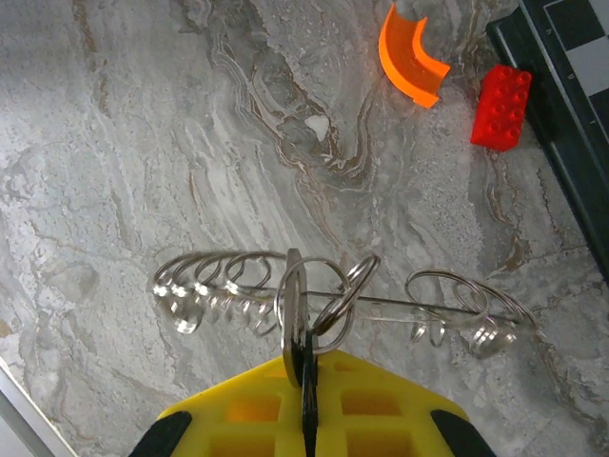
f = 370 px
What's the camera depth reading for point (415, 68)?
(A) 53.1cm (B) 30.3cm (C) 93.1cm
B
need distance point (303, 133) to point (71, 344)
(A) 23.4cm (B) 46.3cm
A
Check: point (24, 408) nearer than 11cm to camera?
(A) Yes (B) No
B
Need depth of point (469, 282) from the camera.
(A) 30.4cm (B) 14.0cm
A
Quick one: depth of point (426, 90)?
(A) 112.8cm (B) 218.7cm (C) 58.1cm (D) 30.0cm
D
Please report the distance between the lens and point (303, 133).
(A) 17.6cm (B) 6.0cm (C) 30.1cm (D) 10.3cm
C
What's the depth of point (160, 239) in this frame?
(A) 28.0cm (B) 15.6cm
A
